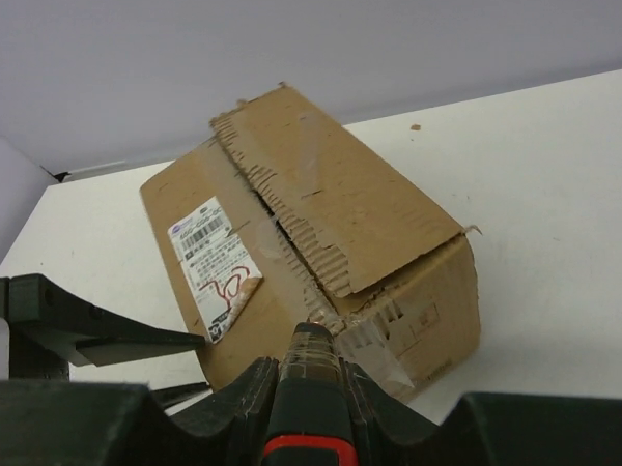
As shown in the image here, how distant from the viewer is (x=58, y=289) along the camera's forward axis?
181mm

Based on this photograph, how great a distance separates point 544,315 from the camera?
364 mm

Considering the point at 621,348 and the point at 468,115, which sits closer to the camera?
the point at 621,348

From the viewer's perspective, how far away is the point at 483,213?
0.440 m

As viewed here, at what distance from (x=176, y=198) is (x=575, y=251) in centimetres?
36.7

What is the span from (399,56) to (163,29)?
0.338 m

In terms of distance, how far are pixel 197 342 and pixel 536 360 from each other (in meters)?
0.282

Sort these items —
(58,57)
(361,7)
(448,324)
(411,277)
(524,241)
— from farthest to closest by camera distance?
(58,57)
(361,7)
(524,241)
(448,324)
(411,277)

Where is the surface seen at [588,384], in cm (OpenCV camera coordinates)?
(22.2, 12.1, 32.6)

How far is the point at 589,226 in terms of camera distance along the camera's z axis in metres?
0.392

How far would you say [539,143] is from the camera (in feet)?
1.514

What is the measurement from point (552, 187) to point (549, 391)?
20.9 cm

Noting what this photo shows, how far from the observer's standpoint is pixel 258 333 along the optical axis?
0.799 ft

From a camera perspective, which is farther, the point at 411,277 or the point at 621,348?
the point at 621,348

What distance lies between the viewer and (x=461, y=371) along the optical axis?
36.4 cm

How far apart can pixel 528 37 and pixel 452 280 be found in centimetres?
42.7

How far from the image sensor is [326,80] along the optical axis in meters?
0.610

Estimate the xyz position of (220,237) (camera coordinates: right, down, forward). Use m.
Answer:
(-0.065, 0.003, 0.291)

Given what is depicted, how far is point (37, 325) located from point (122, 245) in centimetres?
51.1

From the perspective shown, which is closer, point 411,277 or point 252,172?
point 411,277

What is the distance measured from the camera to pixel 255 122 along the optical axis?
0.336 meters

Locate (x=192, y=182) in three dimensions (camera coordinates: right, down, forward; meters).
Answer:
(-0.099, -0.042, 0.340)

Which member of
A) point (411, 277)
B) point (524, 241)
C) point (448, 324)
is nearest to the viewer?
point (411, 277)
